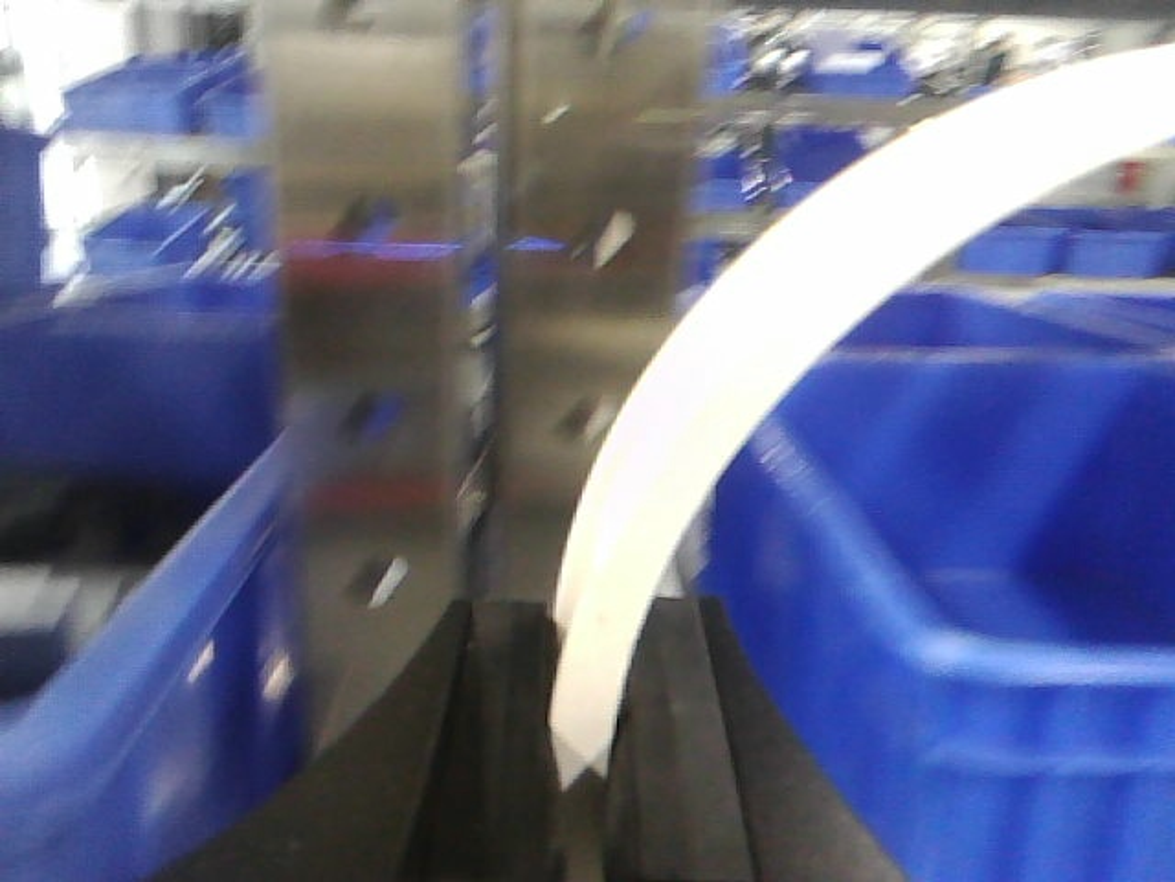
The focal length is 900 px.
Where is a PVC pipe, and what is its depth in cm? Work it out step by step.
Location: (772, 311)
Edge pixels: (559, 628), (1078, 62)
Size in the image = sqrt((1078 - 559)**2 + (628 - 62)**2) = 768 px
True size ~ 8.2 cm
Distance from the camera = focal length * true size / size in the image = 900 * 8.2 / 768 = 9.6 cm
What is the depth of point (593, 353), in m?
0.238
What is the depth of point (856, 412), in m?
0.643
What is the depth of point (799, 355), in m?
0.091
